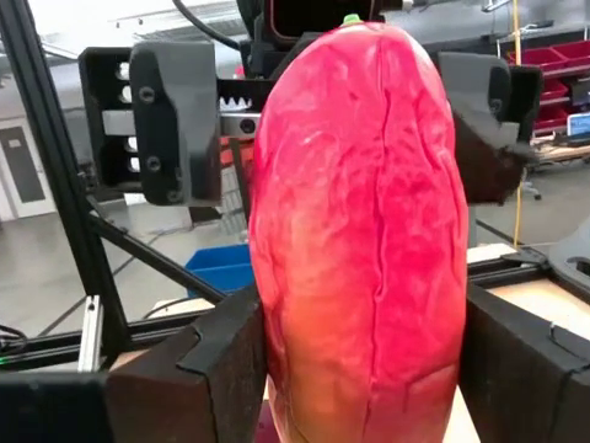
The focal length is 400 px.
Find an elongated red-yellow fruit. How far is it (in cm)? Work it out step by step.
Location: (358, 219)
Endpoints: (250, 233), (466, 233)
Span in the image = 466 - 250 = 216 px
Real span ≈ 4.5 cm
Depth = focal length · real span / span in the image = 400 · 4.5 / 216 = 8.3 cm
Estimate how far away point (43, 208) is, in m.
5.178
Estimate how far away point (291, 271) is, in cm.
8.0
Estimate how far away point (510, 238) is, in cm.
311.0
